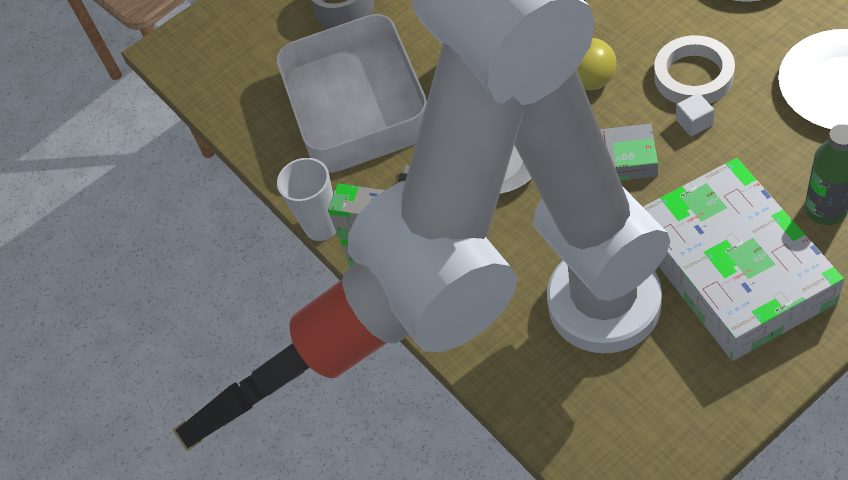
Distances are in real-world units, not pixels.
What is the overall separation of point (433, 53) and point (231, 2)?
0.358 meters

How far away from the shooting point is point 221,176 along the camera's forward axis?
8.887 ft

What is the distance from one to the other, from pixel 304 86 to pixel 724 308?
71.5cm

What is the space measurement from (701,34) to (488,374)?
2.005 feet

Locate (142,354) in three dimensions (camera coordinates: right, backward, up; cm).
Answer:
(-58.8, -247.9, -23.9)

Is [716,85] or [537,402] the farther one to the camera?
[716,85]

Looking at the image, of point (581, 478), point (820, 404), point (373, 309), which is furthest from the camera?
point (820, 404)

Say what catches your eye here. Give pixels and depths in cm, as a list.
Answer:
- bin [353,92]: 173.9 cm

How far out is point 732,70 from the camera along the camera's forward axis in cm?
162.8

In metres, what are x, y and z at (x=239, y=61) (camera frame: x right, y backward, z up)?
(-0.282, -1.813, 0.273)

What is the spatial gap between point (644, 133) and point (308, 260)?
3.673ft

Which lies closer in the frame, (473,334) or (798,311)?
(473,334)

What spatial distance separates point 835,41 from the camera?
164.3 centimetres

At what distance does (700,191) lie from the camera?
148.7 centimetres

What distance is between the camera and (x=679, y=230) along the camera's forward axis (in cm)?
146.1

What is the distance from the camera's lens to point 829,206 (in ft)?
4.812

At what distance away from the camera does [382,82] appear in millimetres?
1741

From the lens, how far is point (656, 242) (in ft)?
4.301
